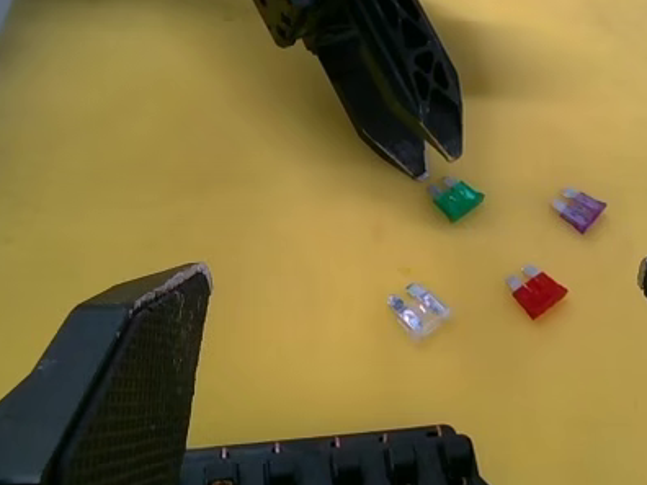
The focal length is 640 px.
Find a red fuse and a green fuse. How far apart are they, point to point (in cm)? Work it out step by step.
Red fuse: pixel (539, 293), depth: about 23.9 cm
Green fuse: pixel (456, 200), depth: about 25.5 cm
Difference in the image plane: about 4.6 cm
Depth difference = 25.5 - 23.9 = 1.6 cm
Distance = sqrt(difference in the image plane^2 + depth difference^2) = sqrt(4.6^2 + 1.6^2) = 4.9 cm
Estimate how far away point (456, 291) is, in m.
0.245
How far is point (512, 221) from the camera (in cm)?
26.9
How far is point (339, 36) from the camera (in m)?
0.256
